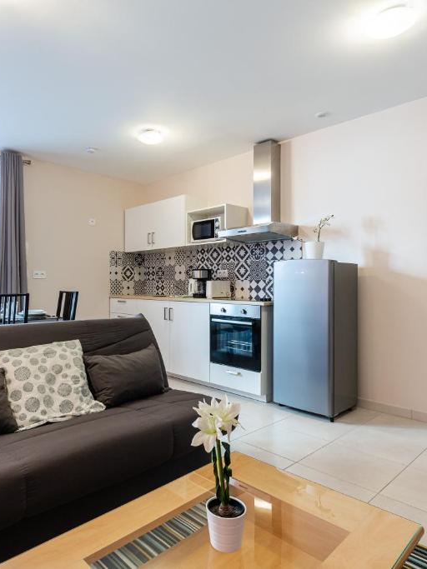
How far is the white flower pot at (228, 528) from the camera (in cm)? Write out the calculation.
Endpoints: (230, 497), (230, 552)
Real span: about 15.9 cm
Span in pixels = 552 - 497 = 55 px
Focal length: about 380 px
Distance = focal length * real span / span in pixels = 380 * 15.9 / 55 = 109.9 cm
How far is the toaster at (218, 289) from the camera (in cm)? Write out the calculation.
Endpoints: (205, 289), (231, 289)
Real span: about 29.7 cm
Span in pixels = 231 - 205 = 26 px
Distance = focal length * real span / span in pixels = 380 * 29.7 / 26 = 434.1 cm
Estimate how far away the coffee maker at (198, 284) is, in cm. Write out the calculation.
Endpoints: (202, 268), (195, 297)
Real span: about 37.7 cm
Span in pixels = sqrt((202 - 195)^2 + (297 - 268)^2) = 30 px
Distance = focal length * real span / span in pixels = 380 * 37.7 / 30 = 477.5 cm
